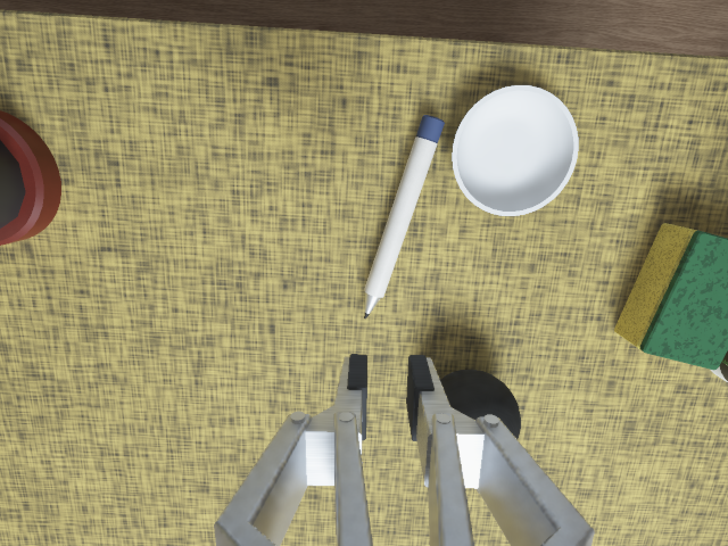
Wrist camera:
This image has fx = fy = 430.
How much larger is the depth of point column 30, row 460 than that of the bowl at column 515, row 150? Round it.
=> Roughly 7 cm
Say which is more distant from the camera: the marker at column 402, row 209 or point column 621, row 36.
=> Point column 621, row 36
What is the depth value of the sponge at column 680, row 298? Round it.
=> Roughly 28 cm
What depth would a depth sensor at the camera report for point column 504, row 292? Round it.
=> Roughly 32 cm
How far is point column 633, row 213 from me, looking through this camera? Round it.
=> Roughly 30 cm
